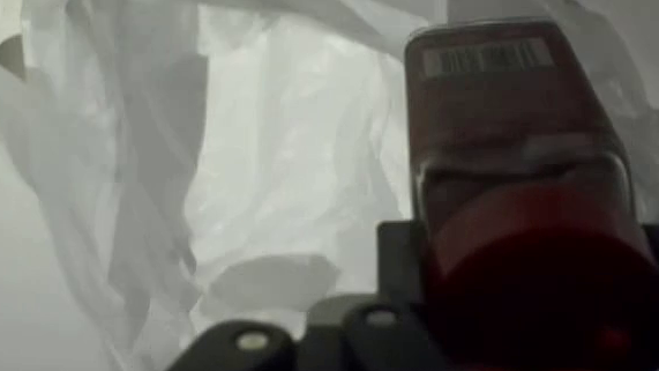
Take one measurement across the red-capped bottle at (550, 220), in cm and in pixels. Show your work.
Real size: about 3.6 cm
Opposite edges: (428, 234), (633, 211)
Size in pixels = sqrt((633 - 428)^2 + (234 - 211)^2) = 206 px
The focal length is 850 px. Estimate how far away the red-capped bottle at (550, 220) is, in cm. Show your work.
Distance from the camera = focal length * real size / size in pixels = 850 * 3.6 / 206 = 14.9 cm
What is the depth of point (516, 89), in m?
0.18
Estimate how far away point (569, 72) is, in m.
0.19
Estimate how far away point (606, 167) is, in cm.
15.7
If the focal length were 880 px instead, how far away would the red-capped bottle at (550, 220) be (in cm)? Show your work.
Distance from the camera = focal length * real size / size in pixels = 880 * 3.6 / 206 = 15.4 cm
